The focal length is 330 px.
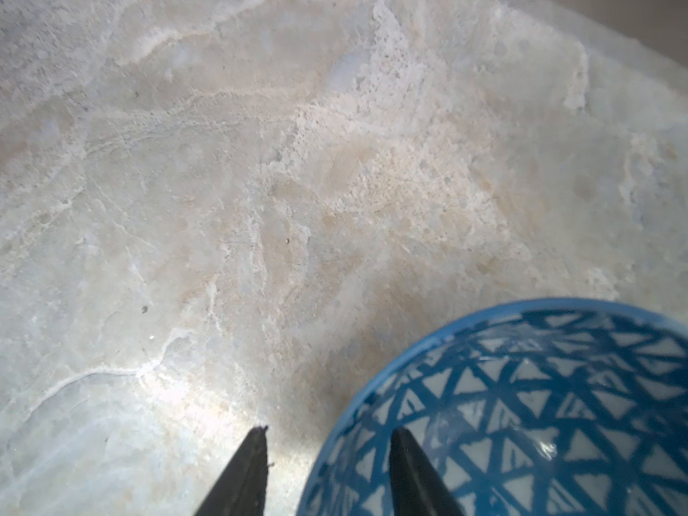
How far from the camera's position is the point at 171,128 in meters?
0.129

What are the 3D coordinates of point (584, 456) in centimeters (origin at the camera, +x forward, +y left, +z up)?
(11.6, -8.0, -6.2)

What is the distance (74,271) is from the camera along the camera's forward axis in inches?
4.99

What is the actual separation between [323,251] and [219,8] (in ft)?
0.331

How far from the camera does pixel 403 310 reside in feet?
0.422

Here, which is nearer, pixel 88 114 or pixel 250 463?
pixel 250 463

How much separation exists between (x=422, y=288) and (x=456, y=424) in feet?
0.151

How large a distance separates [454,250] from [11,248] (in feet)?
0.576

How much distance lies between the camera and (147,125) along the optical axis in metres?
0.129

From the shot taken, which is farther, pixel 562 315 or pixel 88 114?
pixel 88 114

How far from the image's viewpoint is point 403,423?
114mm

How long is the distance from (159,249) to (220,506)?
0.094m

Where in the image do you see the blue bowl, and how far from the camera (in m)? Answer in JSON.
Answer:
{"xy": [598, 422], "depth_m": 0.112}

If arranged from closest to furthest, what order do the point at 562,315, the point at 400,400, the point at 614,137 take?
the point at 562,315 < the point at 400,400 < the point at 614,137

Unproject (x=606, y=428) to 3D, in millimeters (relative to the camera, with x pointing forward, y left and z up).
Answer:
(111, -84, -52)

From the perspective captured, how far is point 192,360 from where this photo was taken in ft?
0.415

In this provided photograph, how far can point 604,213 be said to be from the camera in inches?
5.15

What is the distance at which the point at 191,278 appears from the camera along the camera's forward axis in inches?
5.02
